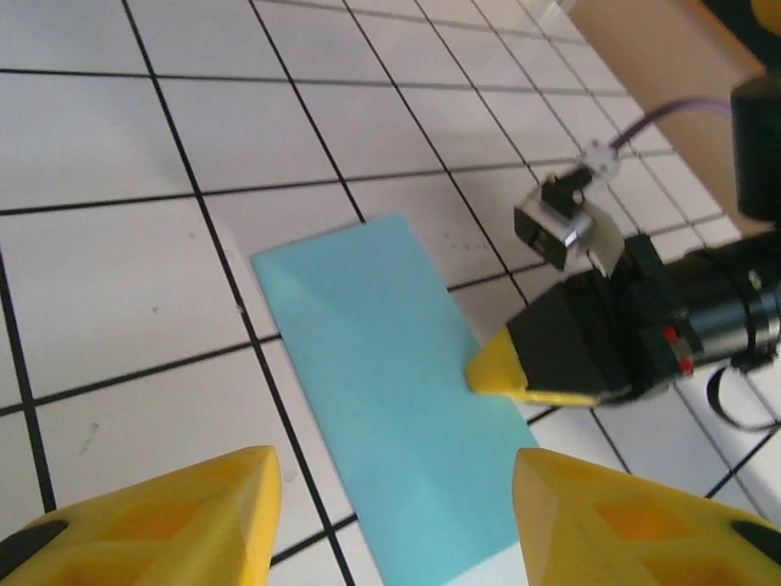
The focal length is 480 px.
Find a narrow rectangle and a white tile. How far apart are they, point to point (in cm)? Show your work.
Narrow rectangle: pixel (378, 338), depth ≈ 28.8 cm
White tile: pixel (120, 292), depth ≈ 23.9 cm
Offset across the image ≈ 13.1 cm
Depth offset = 28.8 - 23.9 = 4.9 cm
Total distance = sqrt(offset across the image^2 + depth offset^2) = sqrt(13.1^2 + 4.9^2) = 14.0 cm
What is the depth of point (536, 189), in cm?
27.5
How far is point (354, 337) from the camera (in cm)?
28.2
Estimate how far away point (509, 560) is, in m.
0.25
